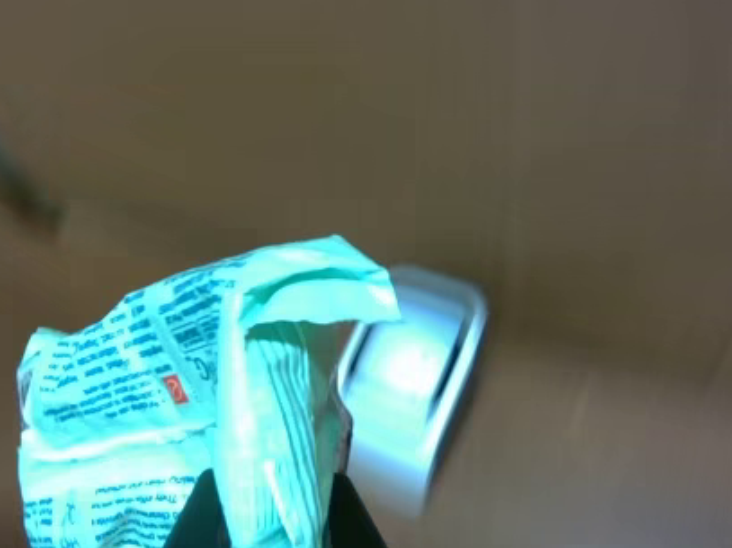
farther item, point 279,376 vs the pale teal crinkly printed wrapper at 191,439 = the pale teal crinkly printed wrapper at 191,439
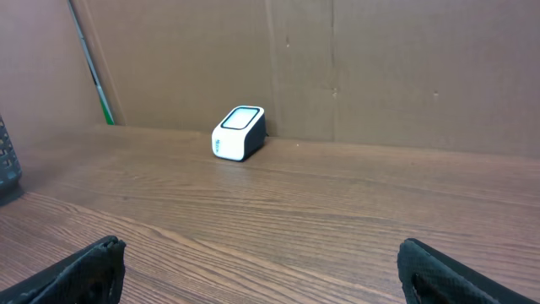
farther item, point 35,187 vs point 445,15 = point 35,187
